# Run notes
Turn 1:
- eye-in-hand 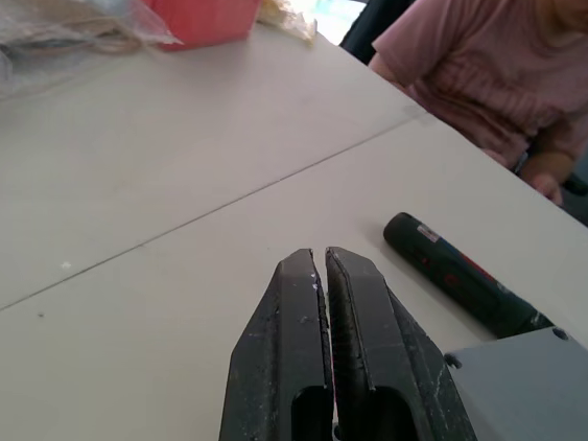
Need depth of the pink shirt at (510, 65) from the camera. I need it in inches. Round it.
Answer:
33 in, roughly.
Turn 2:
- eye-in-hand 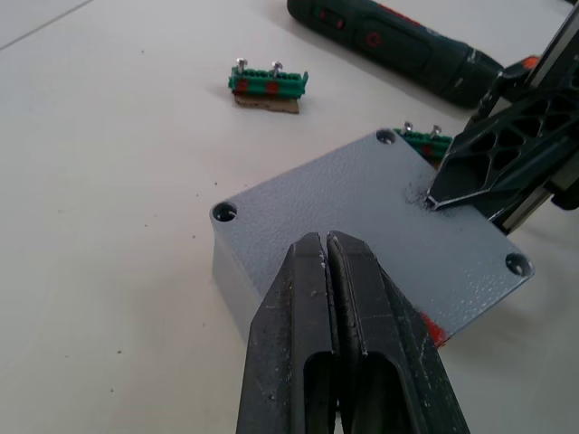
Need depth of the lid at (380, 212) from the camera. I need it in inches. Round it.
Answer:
I'd say 4 in.
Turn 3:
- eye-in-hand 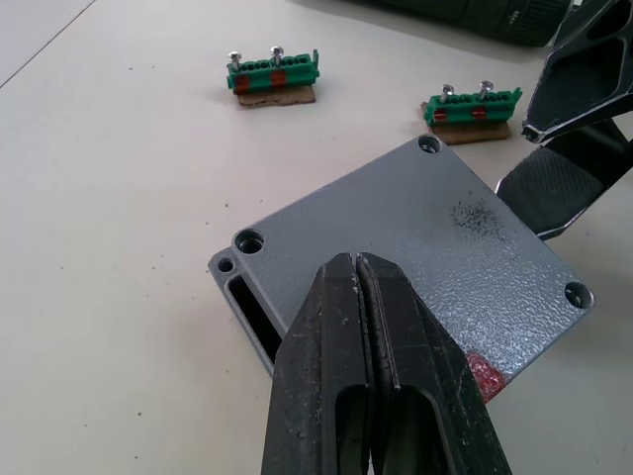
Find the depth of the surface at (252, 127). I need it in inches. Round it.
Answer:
I'd say 8 in.
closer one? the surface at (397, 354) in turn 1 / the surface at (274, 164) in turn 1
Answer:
The surface at (397, 354) in turn 1 is closer.
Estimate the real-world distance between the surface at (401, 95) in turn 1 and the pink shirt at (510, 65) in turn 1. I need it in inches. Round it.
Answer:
That's roughly 11 in.
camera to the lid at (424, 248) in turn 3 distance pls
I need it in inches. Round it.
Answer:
4 in, roughly.
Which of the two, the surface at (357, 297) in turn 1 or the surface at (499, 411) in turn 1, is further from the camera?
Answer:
That's the surface at (499, 411) in turn 1.
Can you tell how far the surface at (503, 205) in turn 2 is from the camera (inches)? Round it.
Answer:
Roughly 5 in from the viewpoint.
